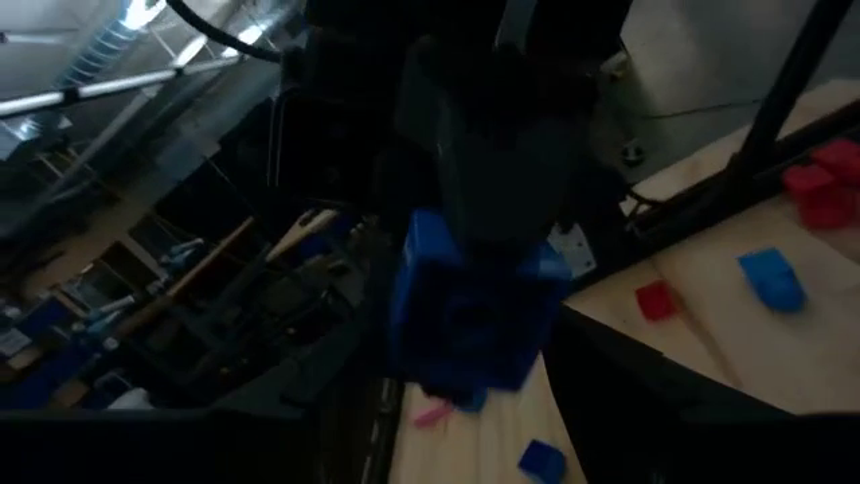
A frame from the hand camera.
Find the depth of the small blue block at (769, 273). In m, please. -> 0.388 metres
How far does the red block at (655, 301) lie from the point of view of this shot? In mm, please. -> 464 millimetres
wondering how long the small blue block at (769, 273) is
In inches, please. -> 2.3 inches
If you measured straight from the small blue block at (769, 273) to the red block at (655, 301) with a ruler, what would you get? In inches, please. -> 4.2 inches
